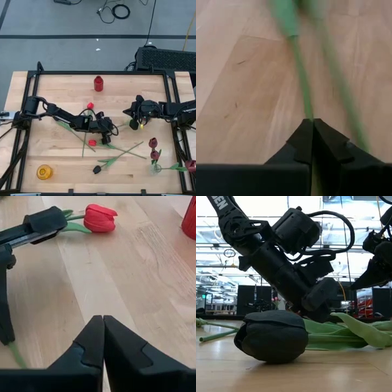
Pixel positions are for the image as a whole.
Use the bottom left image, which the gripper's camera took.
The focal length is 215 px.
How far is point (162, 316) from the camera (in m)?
0.216
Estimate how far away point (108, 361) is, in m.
0.088
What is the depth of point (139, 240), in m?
0.286
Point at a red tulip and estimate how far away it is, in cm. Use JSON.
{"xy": [98, 217], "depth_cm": 28.2}
